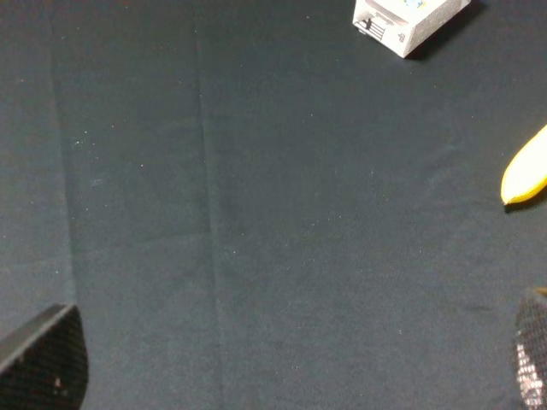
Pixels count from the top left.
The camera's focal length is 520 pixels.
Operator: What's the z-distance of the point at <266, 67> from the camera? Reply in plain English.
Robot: Somewhere near 47.9 cm.
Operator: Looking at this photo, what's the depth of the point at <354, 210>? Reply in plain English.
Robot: It's about 40.3 cm away.
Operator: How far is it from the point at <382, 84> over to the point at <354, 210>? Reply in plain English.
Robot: 13.5 cm
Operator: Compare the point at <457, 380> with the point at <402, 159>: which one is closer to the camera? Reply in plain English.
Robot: The closer one is the point at <457, 380>.
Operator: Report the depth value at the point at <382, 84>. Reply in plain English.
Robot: Roughly 46.8 cm.
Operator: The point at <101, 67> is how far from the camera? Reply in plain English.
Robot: 47.9 cm, roughly.
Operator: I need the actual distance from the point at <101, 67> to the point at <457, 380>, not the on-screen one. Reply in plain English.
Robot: Just about 39.4 cm.
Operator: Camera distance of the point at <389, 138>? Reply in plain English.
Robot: The point at <389, 138> sits about 43.8 cm away.
